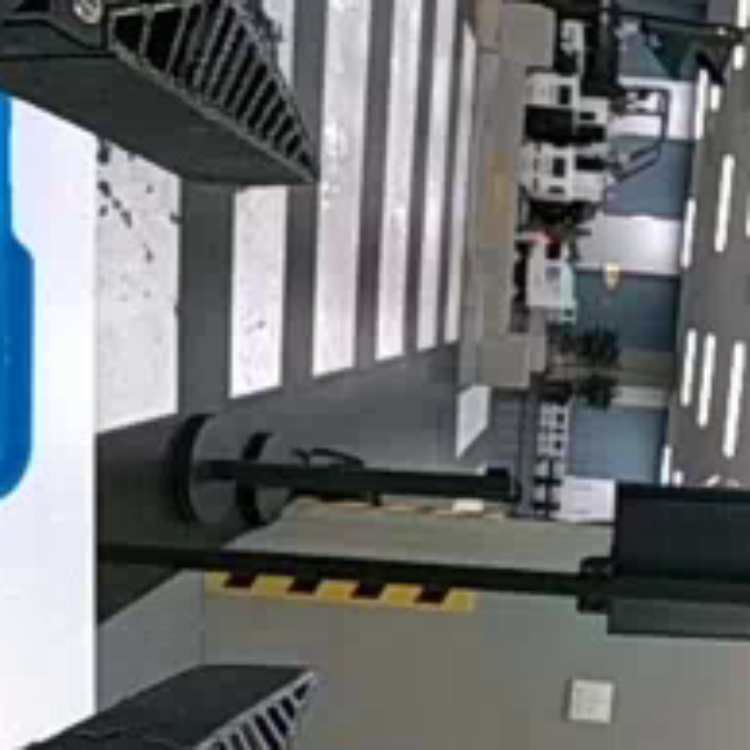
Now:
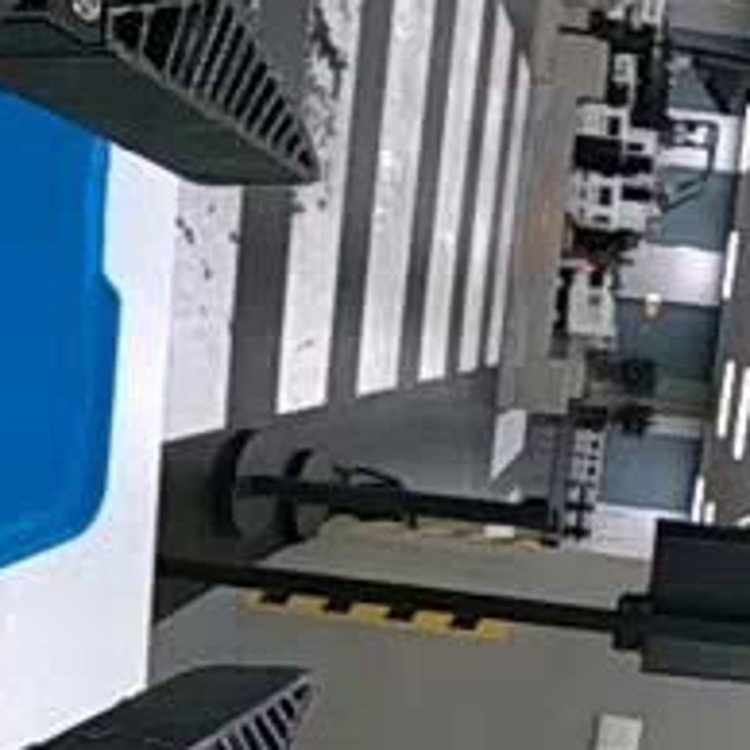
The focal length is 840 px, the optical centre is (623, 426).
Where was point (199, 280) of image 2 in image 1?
[139, 262]
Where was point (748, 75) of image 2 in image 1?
[697, 39]
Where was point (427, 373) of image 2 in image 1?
[384, 351]
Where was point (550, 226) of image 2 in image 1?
[504, 199]
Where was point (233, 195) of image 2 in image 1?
[171, 174]
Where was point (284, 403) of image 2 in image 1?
[237, 387]
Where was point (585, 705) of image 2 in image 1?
[556, 671]
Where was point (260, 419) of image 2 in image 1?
[214, 403]
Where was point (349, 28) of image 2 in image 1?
out of view
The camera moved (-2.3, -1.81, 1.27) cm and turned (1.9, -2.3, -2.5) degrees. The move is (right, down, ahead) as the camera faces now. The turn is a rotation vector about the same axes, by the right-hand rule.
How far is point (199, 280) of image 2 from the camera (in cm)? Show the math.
In image 1: (139, 262)
Lens distortion: small
Corrected for the turn = (139, 262) rotated by (-1.9, 2.3, 2.5) degrees = (192, 274)
Disparity in x = 192 - 199 = -7 px, too small to triangulate
Depth by eye ≈ 202.7 cm
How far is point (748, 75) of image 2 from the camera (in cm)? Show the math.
In image 1: (697, 39)
Lens distortion: small
Corrected for the turn = (697, 39) rotated by (-1.9, 2.3, 2.5) degrees = (746, 75)
Disparity in x = 746 - 748 = -2 px, too small to triangulate
Depth by eye ≈ 692.8 cm
